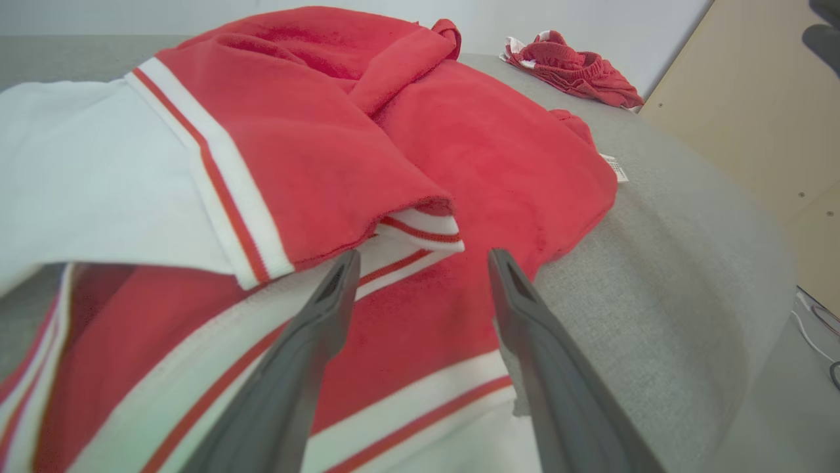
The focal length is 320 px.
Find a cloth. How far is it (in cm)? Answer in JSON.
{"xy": [579, 73], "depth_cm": 38.8}
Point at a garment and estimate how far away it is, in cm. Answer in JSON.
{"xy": [354, 143], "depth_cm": 13.3}
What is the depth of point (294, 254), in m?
0.108
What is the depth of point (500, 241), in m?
0.161
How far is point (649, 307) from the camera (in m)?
0.184
